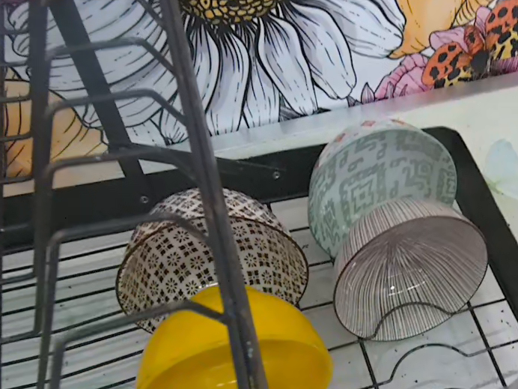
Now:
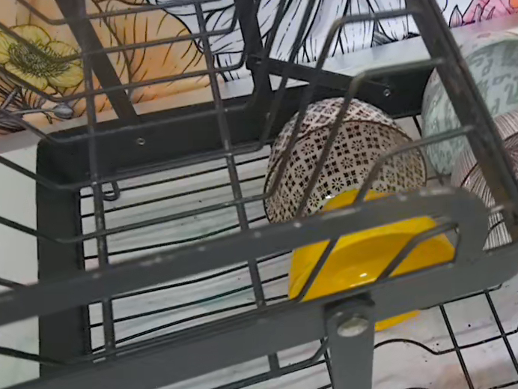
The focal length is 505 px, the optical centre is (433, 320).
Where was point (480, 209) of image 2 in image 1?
out of view
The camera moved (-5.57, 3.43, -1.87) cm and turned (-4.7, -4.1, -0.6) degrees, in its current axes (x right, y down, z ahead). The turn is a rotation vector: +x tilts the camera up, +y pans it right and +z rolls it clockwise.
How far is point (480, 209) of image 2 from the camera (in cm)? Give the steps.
Match in image 1: out of view, so can't triangulate
Estimated depth ≈ 10.8 cm
